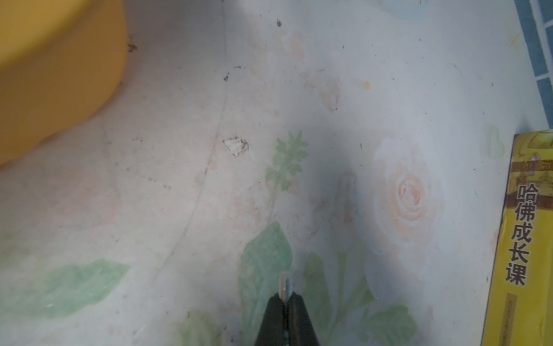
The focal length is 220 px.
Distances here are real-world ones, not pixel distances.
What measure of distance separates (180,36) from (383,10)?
0.16m

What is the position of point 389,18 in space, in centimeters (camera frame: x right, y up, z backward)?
(8.9, 11.4, -17.4)

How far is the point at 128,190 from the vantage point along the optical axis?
9.6 centimetres

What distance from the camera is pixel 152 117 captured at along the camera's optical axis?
10.2 cm

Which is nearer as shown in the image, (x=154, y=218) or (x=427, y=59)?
(x=154, y=218)

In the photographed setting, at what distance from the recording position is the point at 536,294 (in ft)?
0.62

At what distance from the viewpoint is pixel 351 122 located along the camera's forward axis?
15.2 centimetres

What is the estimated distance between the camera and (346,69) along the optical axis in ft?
0.50

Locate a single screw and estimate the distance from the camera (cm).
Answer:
(284, 287), 11.4 cm

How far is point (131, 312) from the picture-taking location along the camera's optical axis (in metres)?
0.09

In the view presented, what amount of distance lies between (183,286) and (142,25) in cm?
11.4

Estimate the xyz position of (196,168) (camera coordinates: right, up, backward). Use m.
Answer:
(-0.039, 0.002, -0.108)

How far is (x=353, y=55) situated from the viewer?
6.15 inches

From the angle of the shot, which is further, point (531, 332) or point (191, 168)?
point (531, 332)

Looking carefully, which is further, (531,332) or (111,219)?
(531,332)

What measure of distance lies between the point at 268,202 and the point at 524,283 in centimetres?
26.6

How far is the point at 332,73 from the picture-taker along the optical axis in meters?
0.15

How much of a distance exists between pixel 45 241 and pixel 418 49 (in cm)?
26.6
